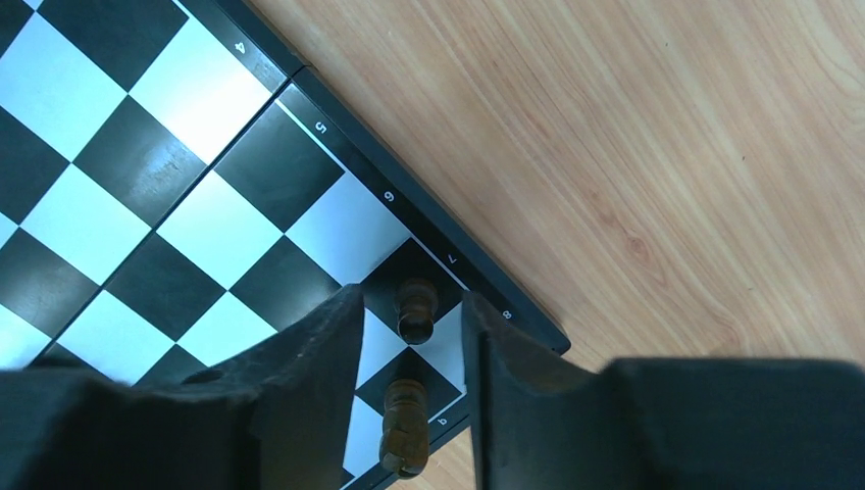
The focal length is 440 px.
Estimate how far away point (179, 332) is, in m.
0.165
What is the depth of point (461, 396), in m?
0.179
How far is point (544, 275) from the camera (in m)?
0.180
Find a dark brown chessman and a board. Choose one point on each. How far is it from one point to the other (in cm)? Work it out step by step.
Dark brown chessman: pixel (415, 303), depth: about 15.7 cm
Board: pixel (208, 199), depth: about 14.9 cm
Gap in the image plane: about 8.0 cm
Depth gap = 15.7 - 14.9 = 0.8 cm
Straight-line distance = sqrt(gap in the image plane^2 + depth gap^2) = sqrt(8.0^2 + 0.8^2) = 8.0 cm
